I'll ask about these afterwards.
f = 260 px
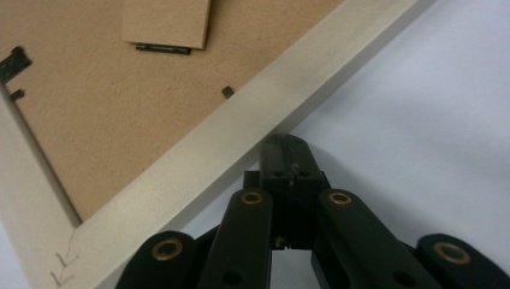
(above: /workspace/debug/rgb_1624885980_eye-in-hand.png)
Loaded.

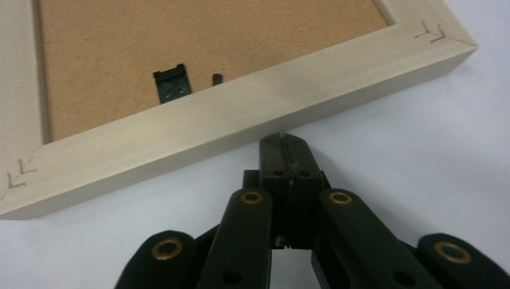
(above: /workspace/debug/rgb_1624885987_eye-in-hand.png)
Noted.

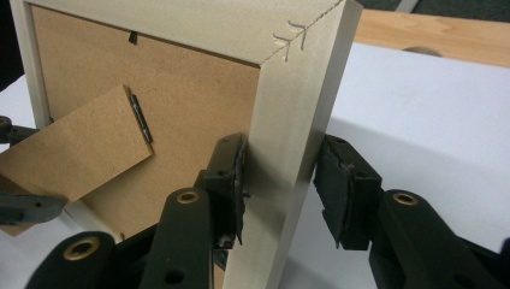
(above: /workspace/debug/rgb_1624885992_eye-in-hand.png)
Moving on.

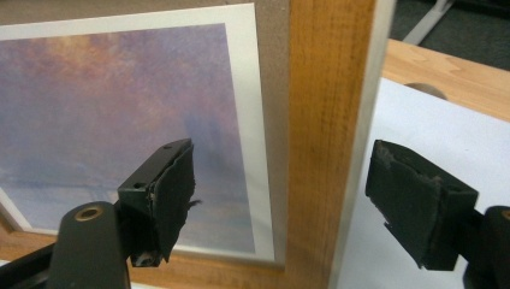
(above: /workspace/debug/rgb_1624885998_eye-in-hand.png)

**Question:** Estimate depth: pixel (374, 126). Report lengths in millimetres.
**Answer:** Around 236mm.

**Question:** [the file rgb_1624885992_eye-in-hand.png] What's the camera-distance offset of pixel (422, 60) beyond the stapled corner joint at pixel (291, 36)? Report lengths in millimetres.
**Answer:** It's 186mm deeper.

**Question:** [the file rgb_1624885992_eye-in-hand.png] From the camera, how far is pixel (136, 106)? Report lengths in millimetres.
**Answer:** Pixel (136, 106) sits about 151mm away.

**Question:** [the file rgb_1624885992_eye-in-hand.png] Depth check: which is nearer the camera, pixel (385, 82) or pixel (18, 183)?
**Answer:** The closer one is pixel (18, 183).

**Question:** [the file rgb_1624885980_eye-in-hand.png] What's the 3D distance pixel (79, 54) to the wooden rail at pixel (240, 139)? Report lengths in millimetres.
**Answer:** Estimated: 126mm.

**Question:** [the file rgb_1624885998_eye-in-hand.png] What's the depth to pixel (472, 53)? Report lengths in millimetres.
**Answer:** Around 1157mm.

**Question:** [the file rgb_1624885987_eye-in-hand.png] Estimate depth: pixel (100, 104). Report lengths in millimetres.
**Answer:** Roughly 129mm from the viewpoint.

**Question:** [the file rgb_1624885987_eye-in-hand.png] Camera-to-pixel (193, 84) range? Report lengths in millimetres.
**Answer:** Around 129mm.

